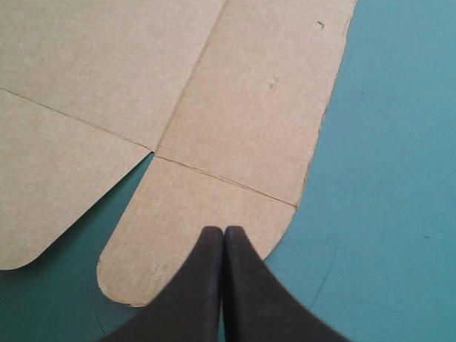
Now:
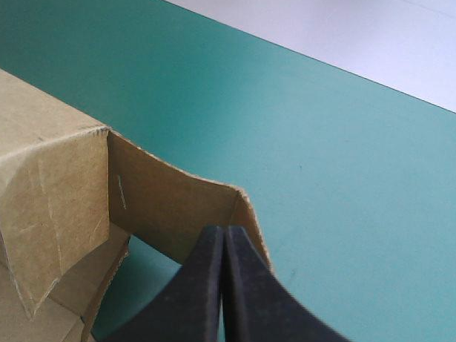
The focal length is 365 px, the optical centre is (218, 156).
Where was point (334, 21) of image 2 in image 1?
out of view
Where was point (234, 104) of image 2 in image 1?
out of view
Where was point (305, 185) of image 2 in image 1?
out of view
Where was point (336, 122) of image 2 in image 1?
out of view
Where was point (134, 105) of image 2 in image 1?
out of view
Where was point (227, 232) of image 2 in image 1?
on the gripper
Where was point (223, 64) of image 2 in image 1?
out of view
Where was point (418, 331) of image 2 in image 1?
out of view
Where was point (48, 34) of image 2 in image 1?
out of view
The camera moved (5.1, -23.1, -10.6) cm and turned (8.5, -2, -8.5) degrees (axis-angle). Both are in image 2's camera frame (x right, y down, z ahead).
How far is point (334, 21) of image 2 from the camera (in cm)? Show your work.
In image 1: out of view, so can't triangulate
Estimated depth ≈ 68.8 cm
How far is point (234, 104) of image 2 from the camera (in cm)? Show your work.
In image 1: out of view, so can't triangulate
Estimated depth ≈ 56.7 cm
